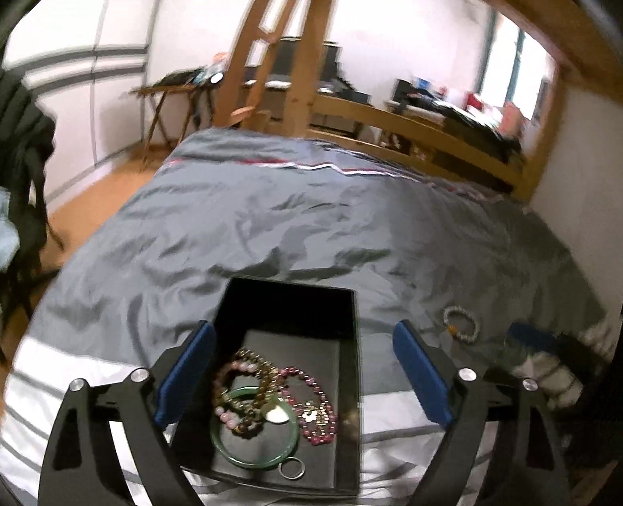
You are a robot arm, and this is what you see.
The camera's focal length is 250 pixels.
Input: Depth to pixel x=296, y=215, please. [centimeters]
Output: 39.8 cm.
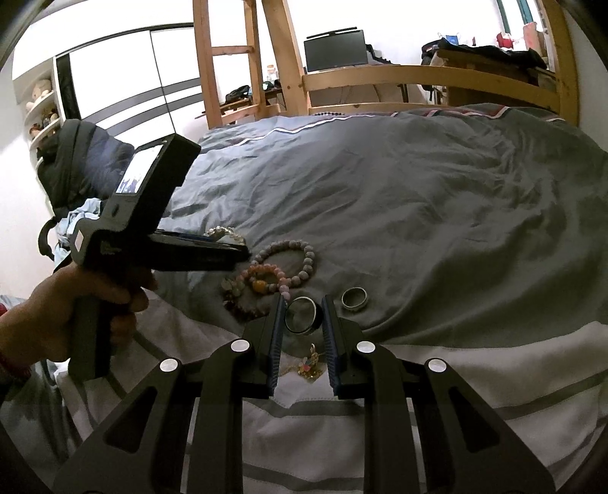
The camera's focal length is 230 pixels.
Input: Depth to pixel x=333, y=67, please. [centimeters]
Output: 149.2 cm.
